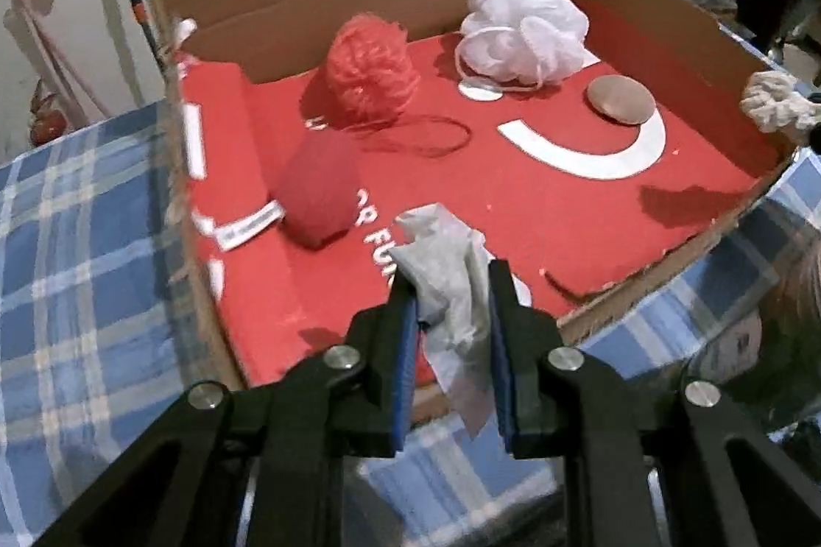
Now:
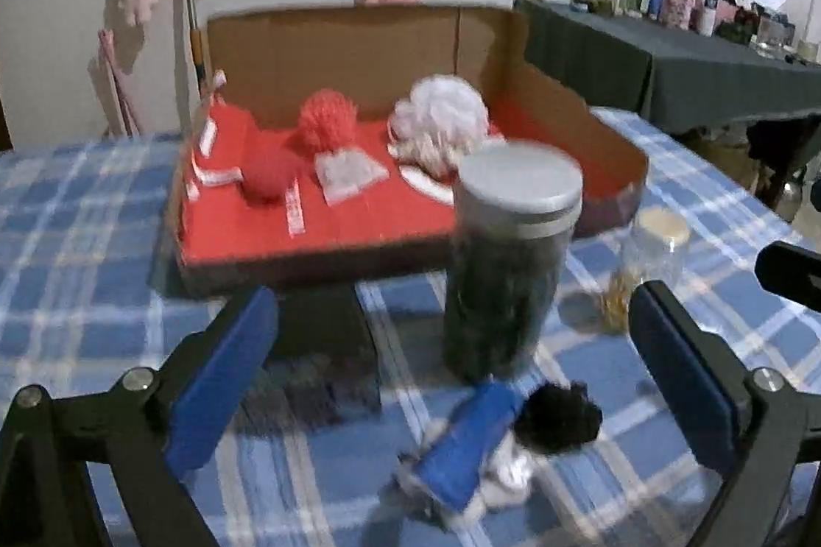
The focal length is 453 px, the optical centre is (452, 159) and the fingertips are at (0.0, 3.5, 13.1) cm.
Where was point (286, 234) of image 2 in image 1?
[380, 279]
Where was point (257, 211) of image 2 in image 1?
[318, 257]
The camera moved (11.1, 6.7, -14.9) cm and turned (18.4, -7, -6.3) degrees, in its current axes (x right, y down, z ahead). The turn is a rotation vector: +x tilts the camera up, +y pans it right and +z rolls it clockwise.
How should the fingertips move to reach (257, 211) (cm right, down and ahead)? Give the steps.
Same point in image 1: (318, 257)
Lens distortion: small
Corrected for the turn = (318, 257) rotated by (-18.4, 7, 6.3) degrees = (345, 406)
Disparity in y = 406 − 211 = 195 px
Pixels from centre = 406 − 159 = 247 px
Depth = (focal length × move down − pixels from centre × move ahead) / disparity = (453 × 6.7 − 247 × (-14.9)) / 195 = (3035.1 − (-3680.3)) / 195 = 6715.4 / 195 = 34.4 cm
Right of the camera ≈ -16.0 cm
Down from the camera ≈ 4.3 cm
From the fingertips = (right, down, depth) − fingertips = (-16.0, 4.3, 34.4) − (0.0, 3.5, 13.1) = (-16.0, 0.8, 21.3) cm
Between the fingers? no
